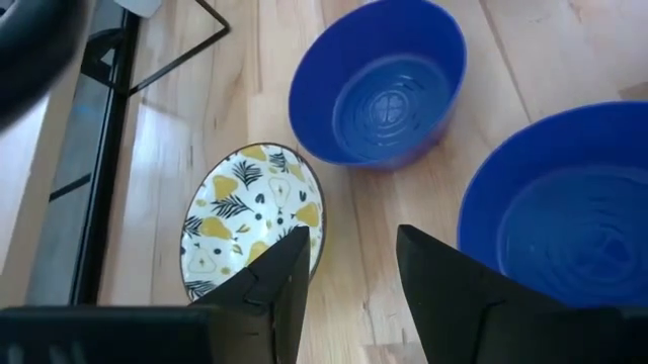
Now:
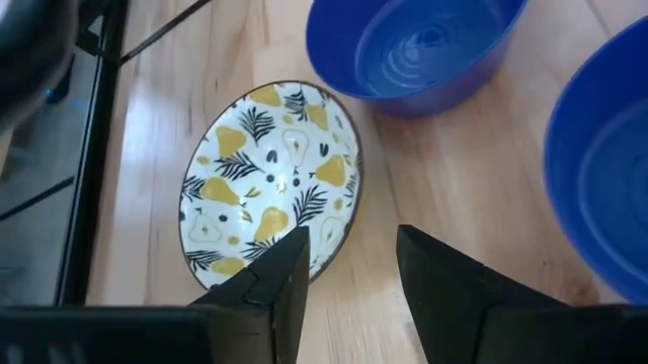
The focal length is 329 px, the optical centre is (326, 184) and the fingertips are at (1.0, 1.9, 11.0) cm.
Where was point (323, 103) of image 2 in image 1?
[299, 164]
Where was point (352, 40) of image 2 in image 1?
[329, 105]
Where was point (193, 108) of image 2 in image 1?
[194, 144]
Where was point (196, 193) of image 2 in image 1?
[195, 231]
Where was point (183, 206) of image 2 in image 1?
[184, 242]
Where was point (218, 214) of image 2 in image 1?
[213, 248]
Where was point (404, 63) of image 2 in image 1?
[373, 123]
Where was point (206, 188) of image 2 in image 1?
[203, 226]
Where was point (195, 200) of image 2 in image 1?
[194, 237]
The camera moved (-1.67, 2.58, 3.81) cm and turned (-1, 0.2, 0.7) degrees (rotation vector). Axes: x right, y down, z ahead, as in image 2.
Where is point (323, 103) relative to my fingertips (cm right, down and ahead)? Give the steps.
Match in image 1: (299, 164)
Lens distortion: small
Without the rotation = (299, 164) rotated by (1, -0.2, -0.7) degrees = (298, 159)
Disparity in y = 159 - 103 = 56 px
Pixels from centre = 159 - 184 = -25 px
Depth = (focal length * move down - pixels from centre * move ahead) / disparity = (329 * 2.58 - (-25) * 3.81) / 56 = (848.82 - (-95.25)) / 56 = 944.07 / 56 = 16.9 cm
Right of the camera = (x - centre x) * depth / focal length = (323 - 326) * 16.9 / 329 = -0.2 cm
Down from the camera = (y - centre y) * depth / focal length = (103 - 184) * 16.9 / 329 = -4.2 cm
From the fingertips = (right, down, depth) - fingertips = (-0.2, -4.2, 16.9) - (1.0, 1.9, 11.0) = (-1.2, -6.1, 5.9) cm
Between the fingers? no
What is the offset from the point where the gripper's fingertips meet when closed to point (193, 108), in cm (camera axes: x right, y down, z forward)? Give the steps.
Match in image 1: (194, 144)
Lens distortion: small
Without the rotation = (194, 144) rotated by (1, -0.2, -0.7) degrees = (192, 140)
Disparity in y = 140 - 108 = 32 px
Pixels from centre = 140 - 184 = -44 px
Depth = (focal length * move down - pixels from centre * move ahead) / disparity = (329 * 2.58 - (-44) * 3.81) / 32 = (848.82 - (-167.64)) / 32 = 1016.46 / 32 = 31.8 cm
Right of the camera = (x - centre x) * depth / focal length = (193 - 326) * 31.8 / 329 = -12.9 cm
Down from the camera = (y - centre y) * depth / focal length = (108 - 184) * 31.8 / 329 = -7.3 cm
From the fingertips = (right, down, depth) - fingertips = (-12.9, -7.3, 31.8) - (1.0, 1.9, 11.0) = (-13.9, -9.2, 20.8) cm
Between the fingers? no
